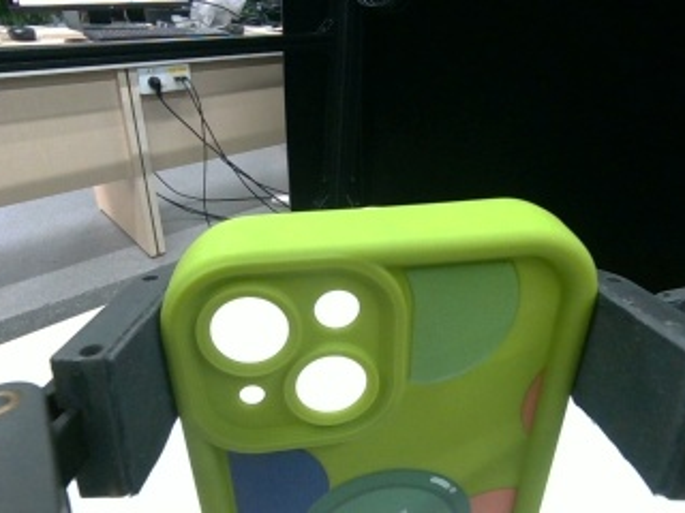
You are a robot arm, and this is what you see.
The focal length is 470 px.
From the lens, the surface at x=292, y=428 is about 0.09 metres away.
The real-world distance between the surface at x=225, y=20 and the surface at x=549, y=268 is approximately 1.93 metres.
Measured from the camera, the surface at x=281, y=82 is 1.75 metres away.
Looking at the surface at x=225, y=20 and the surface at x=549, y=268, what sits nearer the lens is the surface at x=549, y=268.
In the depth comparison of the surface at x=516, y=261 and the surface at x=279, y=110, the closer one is the surface at x=516, y=261.
